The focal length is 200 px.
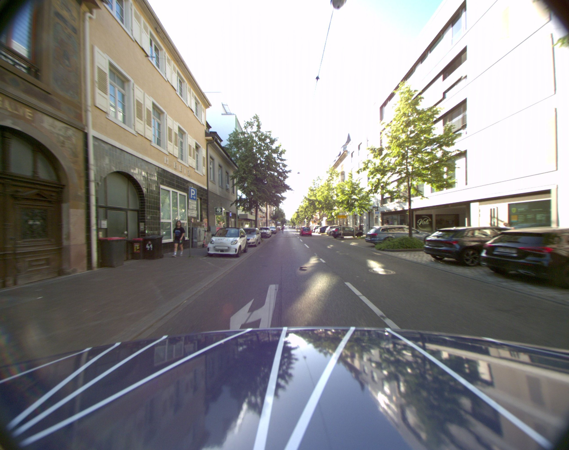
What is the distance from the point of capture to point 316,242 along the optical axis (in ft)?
66.7

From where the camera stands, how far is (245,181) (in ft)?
62.3

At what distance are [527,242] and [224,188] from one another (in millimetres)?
20772

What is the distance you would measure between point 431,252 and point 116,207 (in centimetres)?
1258

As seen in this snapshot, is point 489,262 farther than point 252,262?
No

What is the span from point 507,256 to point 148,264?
1206 centimetres

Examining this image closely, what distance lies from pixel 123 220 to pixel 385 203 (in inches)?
1057

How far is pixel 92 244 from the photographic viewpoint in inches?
257

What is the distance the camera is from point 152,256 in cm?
870

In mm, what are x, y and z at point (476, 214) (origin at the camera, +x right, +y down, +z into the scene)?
(12716, -830, 13300)

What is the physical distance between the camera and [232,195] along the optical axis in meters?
24.3

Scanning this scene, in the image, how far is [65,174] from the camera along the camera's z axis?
5.89 m

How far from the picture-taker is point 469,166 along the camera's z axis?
13.5 meters

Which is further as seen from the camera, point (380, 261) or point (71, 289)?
point (380, 261)

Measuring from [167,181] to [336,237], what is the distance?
20.2 meters

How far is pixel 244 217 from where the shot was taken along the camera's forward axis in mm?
26552

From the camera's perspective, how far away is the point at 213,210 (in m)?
17.9

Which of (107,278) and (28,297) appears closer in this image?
(28,297)

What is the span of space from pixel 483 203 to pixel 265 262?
14395 mm

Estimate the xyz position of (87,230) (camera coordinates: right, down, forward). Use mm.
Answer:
(-6434, 117, 6496)

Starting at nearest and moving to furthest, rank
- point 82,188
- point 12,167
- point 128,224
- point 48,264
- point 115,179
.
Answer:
point 12,167 → point 48,264 → point 82,188 → point 115,179 → point 128,224

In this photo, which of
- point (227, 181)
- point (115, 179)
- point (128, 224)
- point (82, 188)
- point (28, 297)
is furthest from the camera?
point (227, 181)

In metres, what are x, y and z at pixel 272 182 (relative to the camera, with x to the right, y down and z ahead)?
(-1.33, -4.44, 19.69)
